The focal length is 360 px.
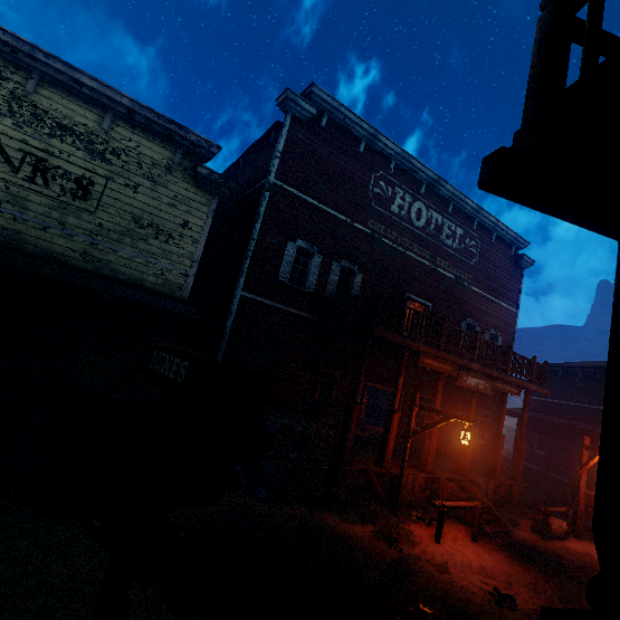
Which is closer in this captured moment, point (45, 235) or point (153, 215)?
point (45, 235)

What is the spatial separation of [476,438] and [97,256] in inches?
714

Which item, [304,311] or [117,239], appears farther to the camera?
[304,311]

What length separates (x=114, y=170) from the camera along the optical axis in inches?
360

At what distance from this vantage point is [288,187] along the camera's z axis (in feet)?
40.0

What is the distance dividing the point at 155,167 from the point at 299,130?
17.6 feet

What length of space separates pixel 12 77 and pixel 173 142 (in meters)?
3.73

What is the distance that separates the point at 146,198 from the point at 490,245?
1672 centimetres

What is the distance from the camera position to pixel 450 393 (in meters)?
17.0

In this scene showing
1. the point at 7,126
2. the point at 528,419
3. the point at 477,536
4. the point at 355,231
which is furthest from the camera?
the point at 528,419

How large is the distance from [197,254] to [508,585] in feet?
35.5

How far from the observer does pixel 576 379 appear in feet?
71.5

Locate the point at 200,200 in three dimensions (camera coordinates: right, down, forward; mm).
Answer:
(-3283, -3293, 10427)

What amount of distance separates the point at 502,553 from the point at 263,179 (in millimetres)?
12890

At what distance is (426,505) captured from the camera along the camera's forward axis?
38.5 feet

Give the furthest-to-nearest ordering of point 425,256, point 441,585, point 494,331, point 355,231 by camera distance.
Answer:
point 494,331 → point 425,256 → point 355,231 → point 441,585

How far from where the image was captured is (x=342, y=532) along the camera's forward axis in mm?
8176

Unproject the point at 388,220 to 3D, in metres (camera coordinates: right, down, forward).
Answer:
(3.22, -3.74, 14.82)

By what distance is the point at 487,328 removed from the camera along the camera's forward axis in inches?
734

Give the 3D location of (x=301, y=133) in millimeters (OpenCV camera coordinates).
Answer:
(-334, -6308, 12464)

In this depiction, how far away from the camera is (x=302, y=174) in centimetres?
1252

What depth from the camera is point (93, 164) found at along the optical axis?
889 cm

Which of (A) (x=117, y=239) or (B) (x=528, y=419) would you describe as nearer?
(A) (x=117, y=239)
